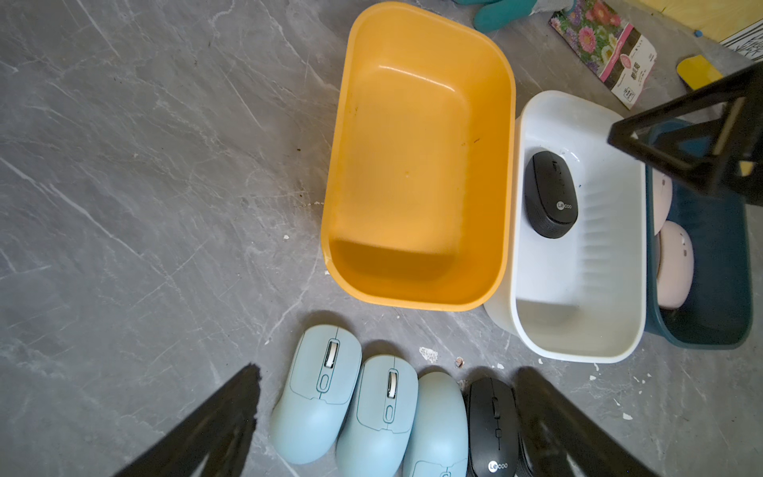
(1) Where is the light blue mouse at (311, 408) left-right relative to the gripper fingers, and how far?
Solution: left: 5.7 cm
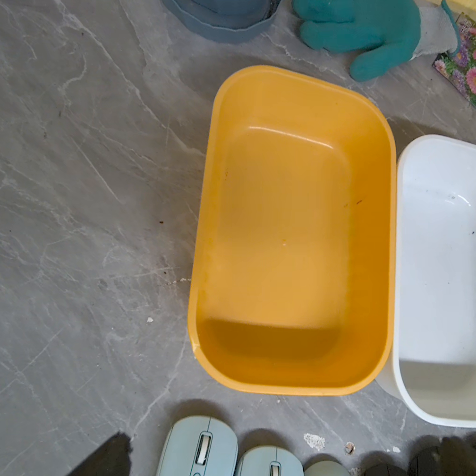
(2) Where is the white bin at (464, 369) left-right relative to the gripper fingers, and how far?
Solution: right: 20.1 cm
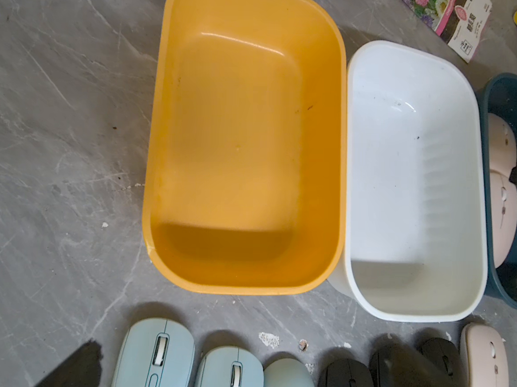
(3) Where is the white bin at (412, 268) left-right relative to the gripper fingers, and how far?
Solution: right: 19.5 cm
